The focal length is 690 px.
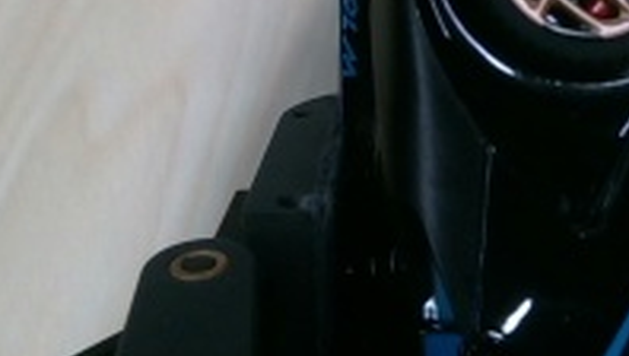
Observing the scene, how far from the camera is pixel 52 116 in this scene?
15.6 cm

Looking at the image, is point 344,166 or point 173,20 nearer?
point 344,166

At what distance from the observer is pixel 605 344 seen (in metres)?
0.07

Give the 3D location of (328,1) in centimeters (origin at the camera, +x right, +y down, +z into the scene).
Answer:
(0.3, -3.7, 14.1)

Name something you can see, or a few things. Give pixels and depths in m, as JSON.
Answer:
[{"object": "black-and-blue toy car", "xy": [522, 42], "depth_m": 0.060}]

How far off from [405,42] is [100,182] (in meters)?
0.10

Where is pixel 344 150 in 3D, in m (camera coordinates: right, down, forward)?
(0.004, -0.004, 0.089)

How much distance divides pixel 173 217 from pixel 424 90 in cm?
8.9

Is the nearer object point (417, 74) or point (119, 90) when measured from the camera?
point (417, 74)

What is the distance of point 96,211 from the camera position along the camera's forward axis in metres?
0.15

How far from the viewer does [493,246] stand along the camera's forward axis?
69 mm

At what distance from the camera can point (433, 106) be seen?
0.07m

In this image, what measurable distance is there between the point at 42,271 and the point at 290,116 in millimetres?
79

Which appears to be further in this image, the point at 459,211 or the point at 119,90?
the point at 119,90

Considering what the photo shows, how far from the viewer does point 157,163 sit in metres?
0.15

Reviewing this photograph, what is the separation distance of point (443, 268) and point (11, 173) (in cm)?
11.6

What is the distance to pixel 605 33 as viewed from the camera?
5.8 cm

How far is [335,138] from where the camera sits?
0.09 meters
